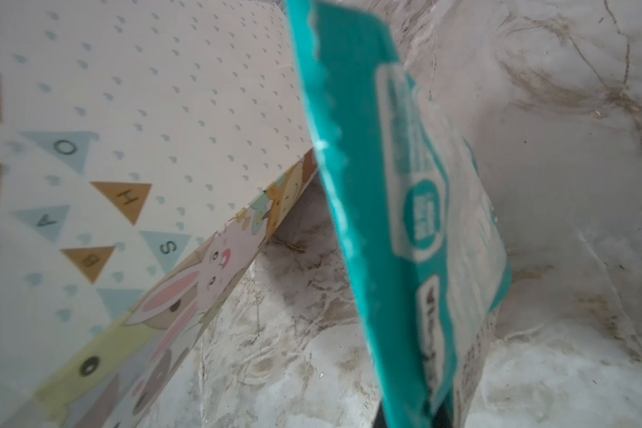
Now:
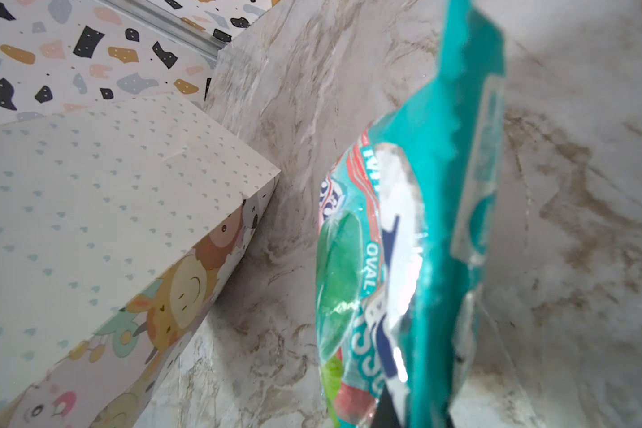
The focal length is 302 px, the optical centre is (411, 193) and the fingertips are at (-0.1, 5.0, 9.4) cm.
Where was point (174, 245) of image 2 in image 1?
[291, 148]
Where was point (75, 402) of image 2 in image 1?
[229, 260]
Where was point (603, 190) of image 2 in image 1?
out of view
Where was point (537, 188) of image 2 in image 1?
out of view
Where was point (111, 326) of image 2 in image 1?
[257, 204]
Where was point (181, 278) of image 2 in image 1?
[292, 180]
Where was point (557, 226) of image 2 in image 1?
out of view
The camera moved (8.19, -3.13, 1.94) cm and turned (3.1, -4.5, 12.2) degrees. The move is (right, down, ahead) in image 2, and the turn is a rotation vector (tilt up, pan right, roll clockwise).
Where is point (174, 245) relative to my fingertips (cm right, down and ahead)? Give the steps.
Match in image 1: (291, 148)
Lens distortion: small
Without the rotation = (291, 148) rotated by (-3.1, 4.5, -12.2) degrees = (313, 188)
Parallax in x = 313 - 174 = 139 px
Pixels from centre = 313 - 411 = -98 px
Depth = (focal length * move right - pixels from centre * move ahead) / parallax = (302 * 8.19 - (-98) * 1.94) / 139 = (2473.38 - (-190.12)) / 139 = 2663.5 / 139 = 19.2 cm
Right of the camera: about -15.1 cm
Down from the camera: about 3.1 cm
Offset = (right, down, depth) - fingertips = (-15.1, 3.1, 19.2) - (-0.1, 5.0, 9.4) = (-15.0, -1.9, 9.8) cm
Between the fingers? no
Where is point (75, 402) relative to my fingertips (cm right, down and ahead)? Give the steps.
Match in image 1: (229, 260)
Lens distortion: small
Without the rotation = (229, 260) rotated by (-3.1, 4.5, -12.2) degrees = (276, 308)
Parallax in x = 276 - 75 = 201 px
Pixels from centre = 276 - 411 = -135 px
Depth = (focal length * move right - pixels from centre * move ahead) / parallax = (302 * 8.19 - (-135) * 1.94) / 201 = (2473.38 - (-261.9)) / 201 = 2735.28 / 201 = 13.6 cm
Right of the camera: about -15.3 cm
Down from the camera: about 8.9 cm
Offset = (right, down, depth) - fingertips = (-15.3, 8.9, 13.6) - (-0.1, 5.0, 9.4) = (-15.2, 3.9, 4.2) cm
Between the fingers? no
